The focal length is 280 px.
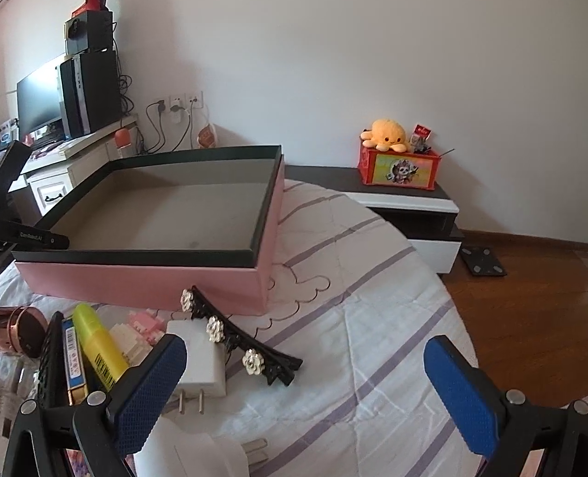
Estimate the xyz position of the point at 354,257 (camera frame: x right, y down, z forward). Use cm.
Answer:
(5.7, 1.8, 26.3)

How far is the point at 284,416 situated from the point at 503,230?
6.239 feet

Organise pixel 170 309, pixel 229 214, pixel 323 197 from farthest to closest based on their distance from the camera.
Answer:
pixel 323 197 > pixel 229 214 > pixel 170 309

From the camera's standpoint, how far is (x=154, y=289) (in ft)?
0.642

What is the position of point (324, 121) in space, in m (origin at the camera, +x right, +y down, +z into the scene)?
(0.136, -0.536, 1.218)

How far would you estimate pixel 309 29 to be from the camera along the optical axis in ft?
3.217

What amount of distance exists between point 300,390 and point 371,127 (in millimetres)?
1277

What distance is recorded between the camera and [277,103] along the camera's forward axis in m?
1.176

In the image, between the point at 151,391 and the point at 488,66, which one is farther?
the point at 488,66

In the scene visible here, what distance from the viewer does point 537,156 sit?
1.172 meters

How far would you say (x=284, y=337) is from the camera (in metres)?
0.192

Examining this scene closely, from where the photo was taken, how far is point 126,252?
7.26 inches

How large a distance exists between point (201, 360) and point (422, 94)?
137.4 cm

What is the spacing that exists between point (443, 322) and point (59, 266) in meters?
0.333

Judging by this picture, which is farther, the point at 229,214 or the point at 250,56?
the point at 250,56

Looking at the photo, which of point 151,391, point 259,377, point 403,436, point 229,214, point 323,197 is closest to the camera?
point 151,391

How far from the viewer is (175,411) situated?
141mm

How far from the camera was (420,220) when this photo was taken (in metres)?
1.102

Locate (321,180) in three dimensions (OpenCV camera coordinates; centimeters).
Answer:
(11.2, -24.3, 118.0)

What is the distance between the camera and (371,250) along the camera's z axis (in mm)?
272

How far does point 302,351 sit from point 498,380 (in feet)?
3.575

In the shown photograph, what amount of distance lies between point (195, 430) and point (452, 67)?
1503 mm

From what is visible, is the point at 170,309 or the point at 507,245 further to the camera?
the point at 507,245
